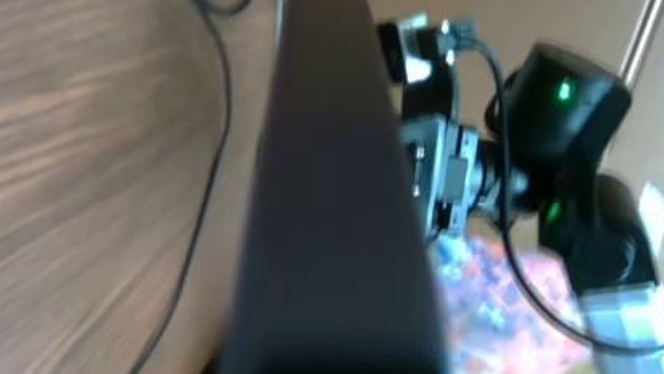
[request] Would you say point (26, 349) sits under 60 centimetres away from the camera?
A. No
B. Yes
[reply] B
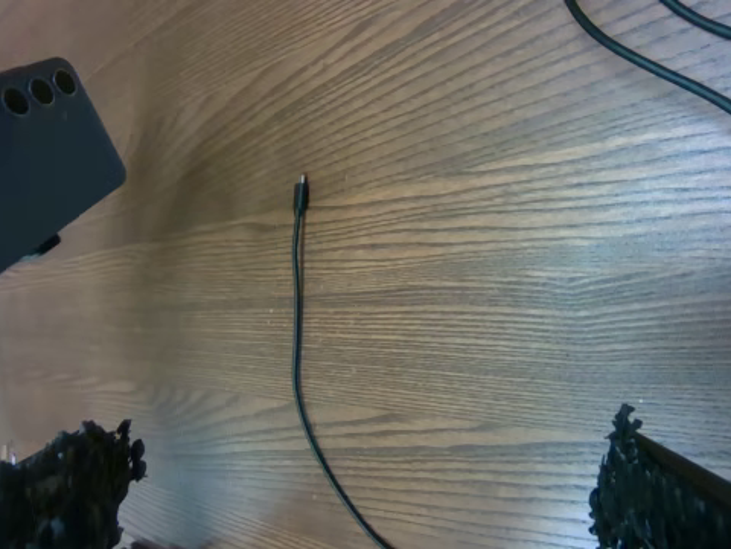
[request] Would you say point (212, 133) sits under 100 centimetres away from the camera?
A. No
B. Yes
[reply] B
